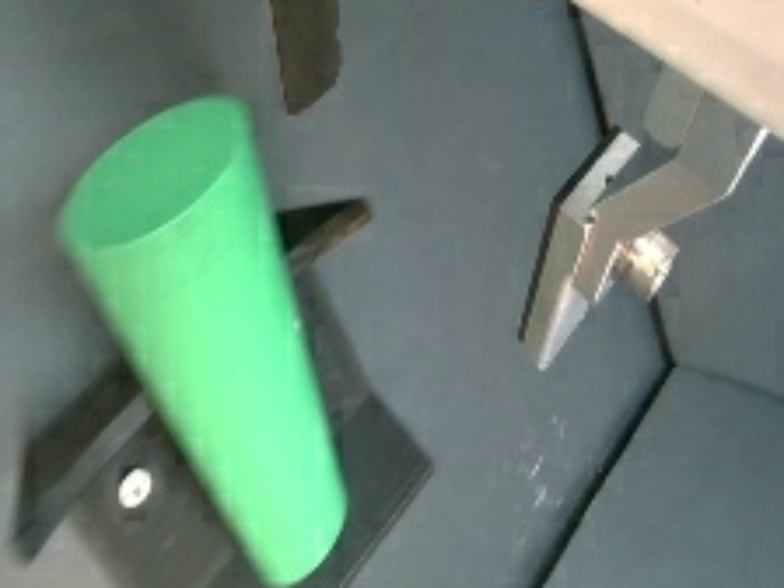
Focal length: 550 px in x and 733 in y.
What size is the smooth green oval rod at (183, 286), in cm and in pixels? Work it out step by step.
Actual size ≈ 14.1 cm
Edges: (141, 129), (259, 572)
Size in pixels = √((259 - 141)² + (572 - 129)²) = 458 px
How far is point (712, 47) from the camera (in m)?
0.072
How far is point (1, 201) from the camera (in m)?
0.188
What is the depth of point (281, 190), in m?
0.241
